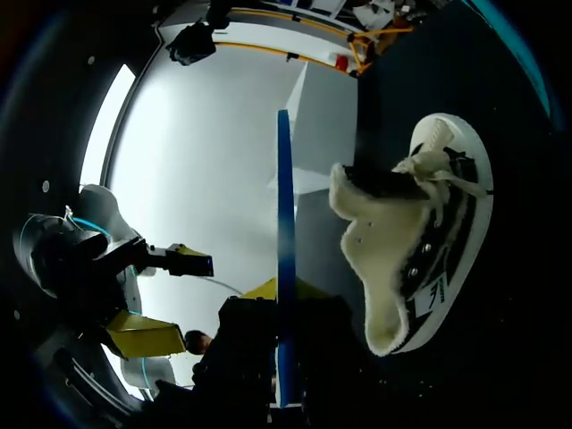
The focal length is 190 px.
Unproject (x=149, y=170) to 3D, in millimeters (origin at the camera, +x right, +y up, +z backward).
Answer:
(-1279, 393, -1381)

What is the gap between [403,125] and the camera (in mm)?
229

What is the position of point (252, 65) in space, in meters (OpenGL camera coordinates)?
(-0.361, 1.514, -1.488)

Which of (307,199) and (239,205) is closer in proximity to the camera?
(307,199)

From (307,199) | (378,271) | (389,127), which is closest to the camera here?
(378,271)

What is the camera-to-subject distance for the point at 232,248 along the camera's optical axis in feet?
5.030

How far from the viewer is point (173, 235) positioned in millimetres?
1443

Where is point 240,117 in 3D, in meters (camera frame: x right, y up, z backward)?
(-0.415, 0.845, -1.492)

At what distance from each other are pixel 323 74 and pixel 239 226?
1.352 meters

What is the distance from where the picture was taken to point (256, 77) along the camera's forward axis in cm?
149.8

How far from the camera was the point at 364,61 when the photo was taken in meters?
1.382

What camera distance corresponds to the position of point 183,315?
4.711ft

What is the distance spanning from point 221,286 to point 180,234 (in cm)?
58.2

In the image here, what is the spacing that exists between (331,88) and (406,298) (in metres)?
0.432

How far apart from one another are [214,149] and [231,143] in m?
0.164

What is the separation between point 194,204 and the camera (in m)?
1.465

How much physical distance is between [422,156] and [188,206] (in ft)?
5.410

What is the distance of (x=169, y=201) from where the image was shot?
142.7 cm

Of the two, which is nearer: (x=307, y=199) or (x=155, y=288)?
(x=307, y=199)

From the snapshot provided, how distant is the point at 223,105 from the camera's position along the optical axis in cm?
146.0

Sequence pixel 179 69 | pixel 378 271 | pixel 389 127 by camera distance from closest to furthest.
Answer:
pixel 378 271, pixel 389 127, pixel 179 69

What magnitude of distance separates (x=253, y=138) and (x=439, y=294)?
1.638 meters
